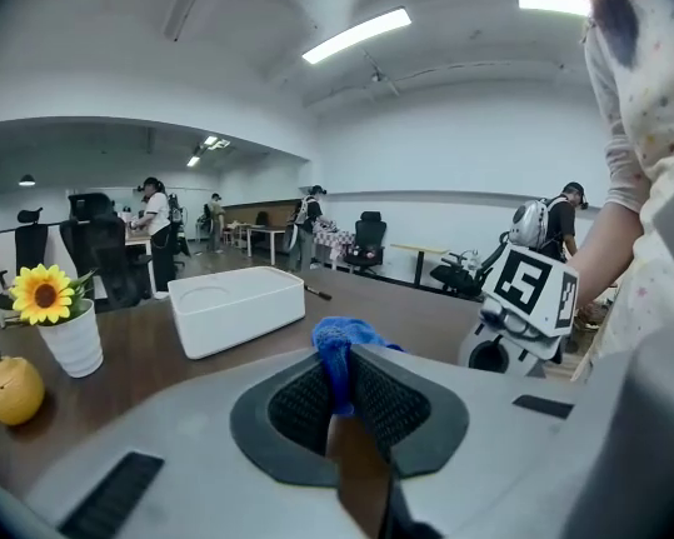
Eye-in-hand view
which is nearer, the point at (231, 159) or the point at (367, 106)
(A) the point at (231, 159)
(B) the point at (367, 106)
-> B
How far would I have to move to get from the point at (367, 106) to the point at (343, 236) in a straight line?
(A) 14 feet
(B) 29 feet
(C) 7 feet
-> C
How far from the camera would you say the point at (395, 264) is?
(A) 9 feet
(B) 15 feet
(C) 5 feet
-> A
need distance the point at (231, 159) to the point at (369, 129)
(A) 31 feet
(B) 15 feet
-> B
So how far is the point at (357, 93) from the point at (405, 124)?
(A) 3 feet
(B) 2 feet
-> A
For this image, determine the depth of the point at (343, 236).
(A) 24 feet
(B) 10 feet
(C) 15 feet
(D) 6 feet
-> B
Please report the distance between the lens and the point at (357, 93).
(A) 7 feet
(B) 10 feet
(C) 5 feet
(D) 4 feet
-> A
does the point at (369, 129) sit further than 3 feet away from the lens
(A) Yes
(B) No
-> A
